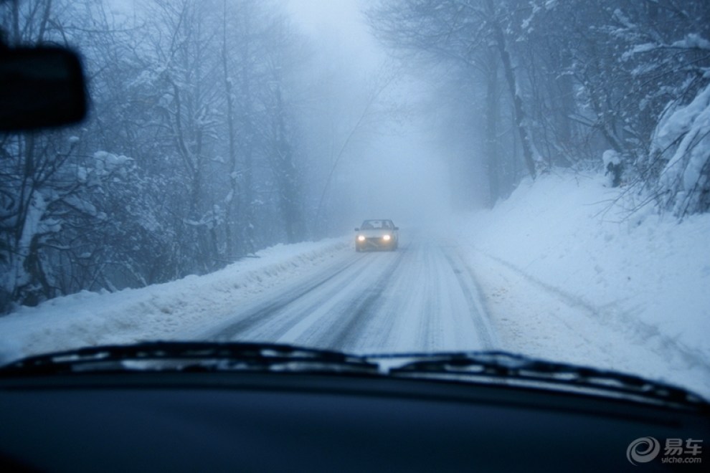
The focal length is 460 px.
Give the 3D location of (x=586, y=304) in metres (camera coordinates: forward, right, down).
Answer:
(7.45, 3.77, 1.12)

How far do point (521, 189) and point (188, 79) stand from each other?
17.5m

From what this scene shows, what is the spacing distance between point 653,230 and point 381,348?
570 cm

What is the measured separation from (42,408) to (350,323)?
18.4 feet

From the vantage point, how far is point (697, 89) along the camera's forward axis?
30.0 ft

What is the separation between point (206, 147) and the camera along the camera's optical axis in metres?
24.5

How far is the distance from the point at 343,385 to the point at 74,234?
10539 mm

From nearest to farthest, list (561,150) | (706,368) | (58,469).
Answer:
(58,469) → (706,368) → (561,150)

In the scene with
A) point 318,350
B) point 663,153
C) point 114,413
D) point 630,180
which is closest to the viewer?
point 114,413

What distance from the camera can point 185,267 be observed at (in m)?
16.0

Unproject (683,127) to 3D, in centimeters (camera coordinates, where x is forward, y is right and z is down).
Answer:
(816, 586, -195)

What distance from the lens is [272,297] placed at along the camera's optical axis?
10.3 meters

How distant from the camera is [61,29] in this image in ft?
30.4

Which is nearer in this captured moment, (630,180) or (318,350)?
(318,350)

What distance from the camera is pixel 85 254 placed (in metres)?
11.1

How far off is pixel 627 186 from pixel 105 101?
13505 millimetres

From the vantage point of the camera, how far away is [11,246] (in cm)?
873

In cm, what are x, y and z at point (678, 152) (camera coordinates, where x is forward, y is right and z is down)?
(803, 569, -148)

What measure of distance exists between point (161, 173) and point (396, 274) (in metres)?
8.98

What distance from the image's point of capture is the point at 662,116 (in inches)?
366

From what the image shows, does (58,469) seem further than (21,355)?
No

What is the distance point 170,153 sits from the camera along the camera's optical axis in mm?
17984

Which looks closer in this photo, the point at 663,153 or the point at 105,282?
the point at 663,153
